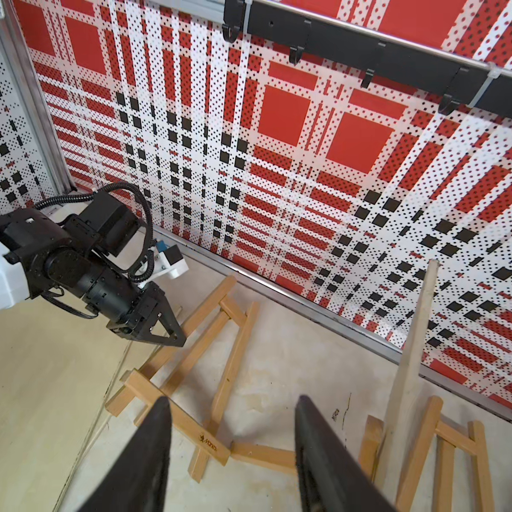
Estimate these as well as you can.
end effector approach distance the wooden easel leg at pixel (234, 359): 32 centimetres
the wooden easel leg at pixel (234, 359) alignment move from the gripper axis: right 1 centimetre, down 30 centimetres
